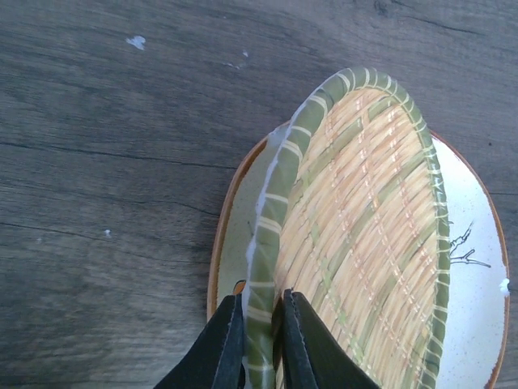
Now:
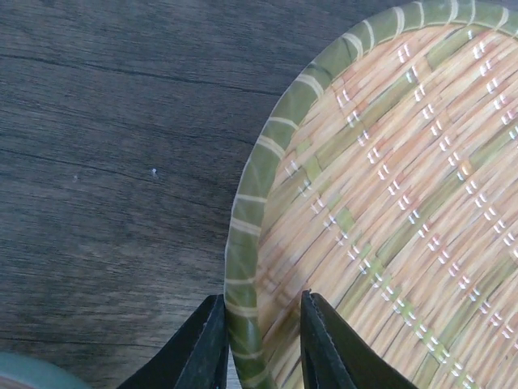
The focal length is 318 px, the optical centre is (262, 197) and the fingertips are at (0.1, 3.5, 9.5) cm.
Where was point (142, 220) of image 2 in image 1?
[96, 273]
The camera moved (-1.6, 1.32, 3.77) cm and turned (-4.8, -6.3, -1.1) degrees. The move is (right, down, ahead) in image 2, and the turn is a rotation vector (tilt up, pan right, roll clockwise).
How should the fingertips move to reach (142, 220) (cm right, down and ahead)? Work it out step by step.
Match in image 1: (96, 273)
Lens distortion: small
Without the rotation = (96, 273) rotated by (4.8, 6.3, 1.1) degrees = (139, 240)
Shift in y = 240 - 220 = 20 px
Pixels from centre = 240 - 197 = 43 px
Depth = (focal length * move down - pixels from centre * move ahead) / shift = (318 * 1.32 - 43 * 3.77) / 20 = (419.76 - 162.11) / 20 = 257.65 / 20 = 12.9 cm
Right of the camera = (x - centre x) * depth / focal length = (142 - 262) * 12.9 / 318 = -4.9 cm
Down from the camera = (y - centre y) * depth / focal length = (220 - 197) * 12.9 / 318 = 0.9 cm
From the fingertips = (right, down, depth) - fingertips = (-4.9, 0.9, 12.9) - (0.1, 3.5, 9.5) = (-5.0, -2.6, 3.4) cm
If I closed now, would that point be between the fingertips? no
